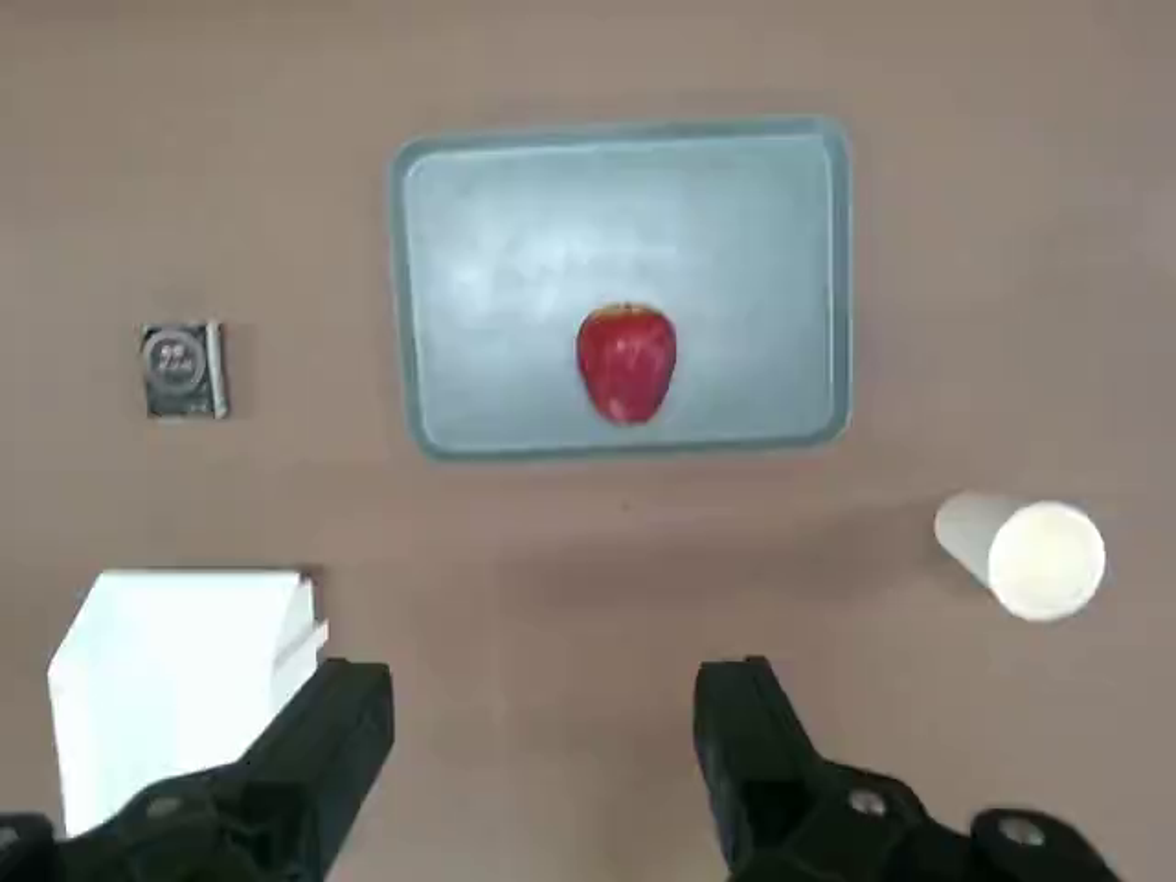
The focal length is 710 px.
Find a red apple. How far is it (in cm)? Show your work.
Location: (627, 348)
Edge pixels: (626, 304), (626, 423)
Apparent size = 423 − 304 = 119 px
Real size ≈ 8.6 cm
Depth = focal length × real size ÷ apparent size = 710 × 8.6 ÷ 119 = 51.3 cm
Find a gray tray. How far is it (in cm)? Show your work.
Location: (704, 221)
Edge pixels: (398, 298), (850, 280)
Apparent size = √((850 − 398)² + (298 − 280)²) = 452 px
Real size ≈ 35.4 cm
Depth = focal length × real size ÷ apparent size = 710 × 35.4 ÷ 452 = 55.6 cm
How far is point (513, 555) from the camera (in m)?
0.586
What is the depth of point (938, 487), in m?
0.574
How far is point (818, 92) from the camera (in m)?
0.536
